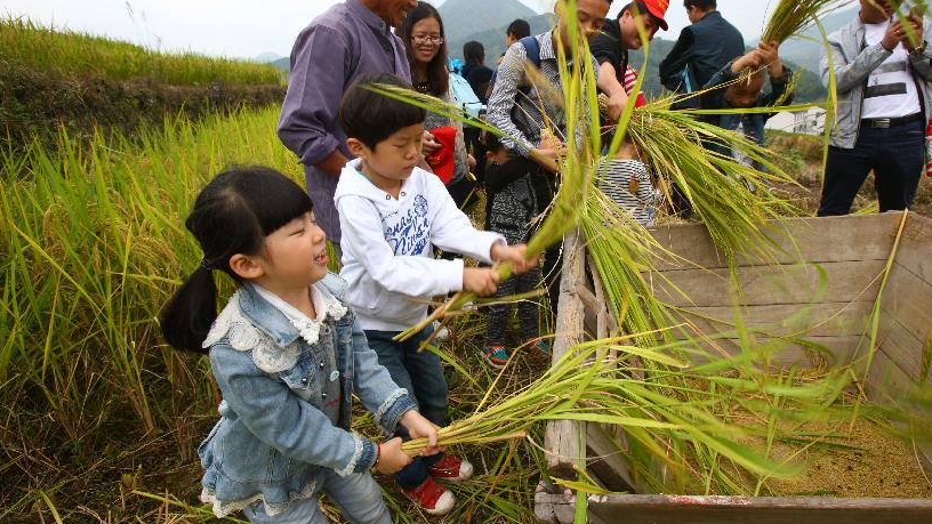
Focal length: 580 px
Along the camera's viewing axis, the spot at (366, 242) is 153.3 centimetres out.
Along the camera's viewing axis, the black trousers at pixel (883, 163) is 258.2 centimetres out.
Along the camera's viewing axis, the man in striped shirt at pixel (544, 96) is 223.2 centimetres out.
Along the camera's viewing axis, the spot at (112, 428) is 210.3 centimetres out.
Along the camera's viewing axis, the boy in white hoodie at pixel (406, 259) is 152.1 centimetres out.
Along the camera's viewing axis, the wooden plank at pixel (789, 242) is 215.1 centimetres out.
